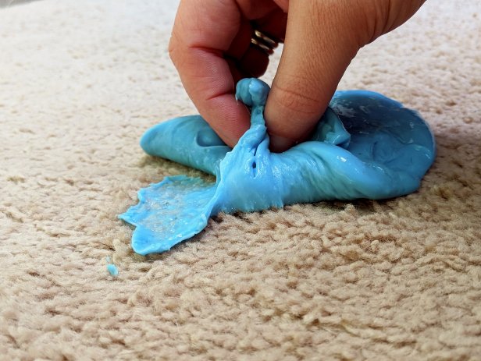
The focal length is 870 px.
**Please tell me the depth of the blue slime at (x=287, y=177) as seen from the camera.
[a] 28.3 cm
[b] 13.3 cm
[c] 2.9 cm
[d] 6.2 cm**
[a]

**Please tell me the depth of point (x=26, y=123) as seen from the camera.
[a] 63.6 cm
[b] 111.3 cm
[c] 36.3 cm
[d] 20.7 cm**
[c]

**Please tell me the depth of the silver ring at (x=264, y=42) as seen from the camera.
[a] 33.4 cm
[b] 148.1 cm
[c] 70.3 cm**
[a]

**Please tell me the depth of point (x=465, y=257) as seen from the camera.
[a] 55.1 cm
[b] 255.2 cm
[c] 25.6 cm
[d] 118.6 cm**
[c]

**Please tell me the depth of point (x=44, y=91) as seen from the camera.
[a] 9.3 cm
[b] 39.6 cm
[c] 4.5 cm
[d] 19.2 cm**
[b]

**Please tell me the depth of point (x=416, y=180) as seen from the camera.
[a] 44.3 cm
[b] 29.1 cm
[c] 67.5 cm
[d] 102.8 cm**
[b]

